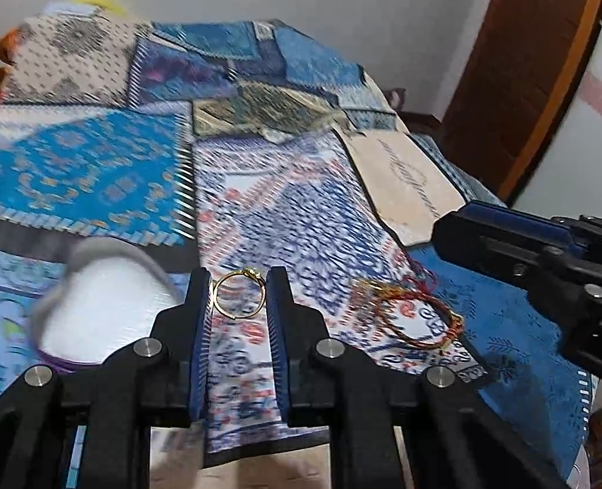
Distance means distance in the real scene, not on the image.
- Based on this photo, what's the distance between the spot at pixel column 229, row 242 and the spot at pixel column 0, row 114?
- 46.0 cm.
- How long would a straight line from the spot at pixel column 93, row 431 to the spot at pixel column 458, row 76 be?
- 248.4 cm.
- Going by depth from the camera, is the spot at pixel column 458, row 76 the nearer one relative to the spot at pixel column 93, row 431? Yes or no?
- No.
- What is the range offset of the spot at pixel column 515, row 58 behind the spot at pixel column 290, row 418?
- 148.5 cm.
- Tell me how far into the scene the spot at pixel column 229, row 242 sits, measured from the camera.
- 29.6 cm.
